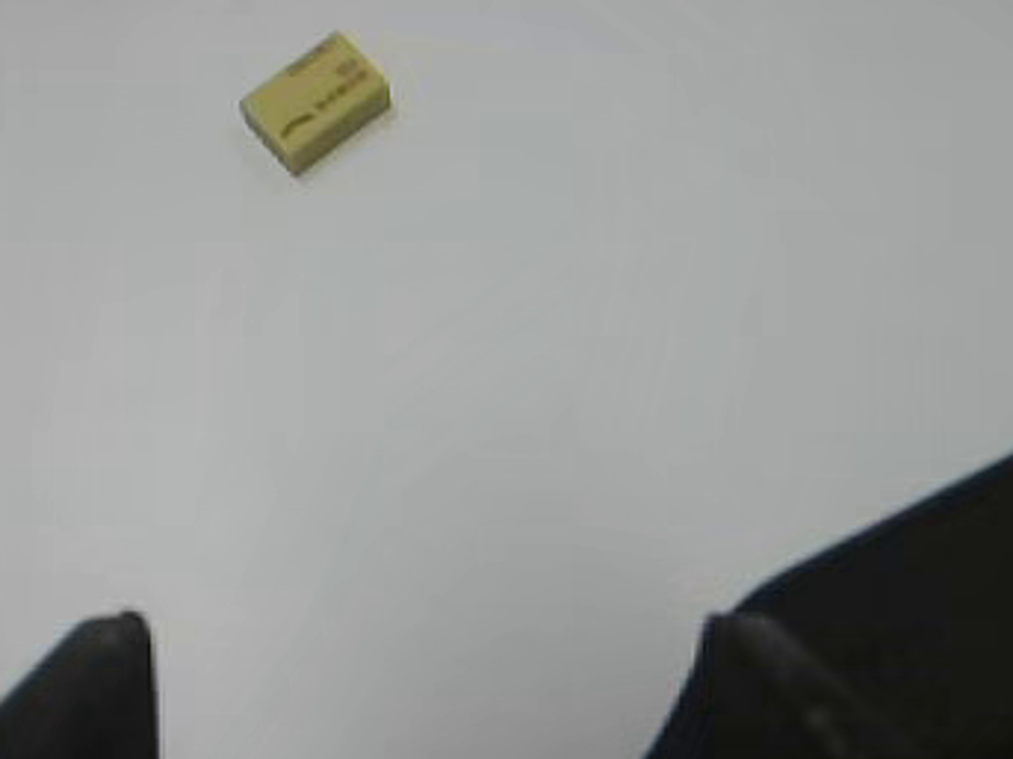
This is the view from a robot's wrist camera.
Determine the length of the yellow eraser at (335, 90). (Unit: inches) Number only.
1.3
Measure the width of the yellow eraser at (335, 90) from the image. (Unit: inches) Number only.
0.9
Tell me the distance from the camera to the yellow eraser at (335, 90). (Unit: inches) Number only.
14.1
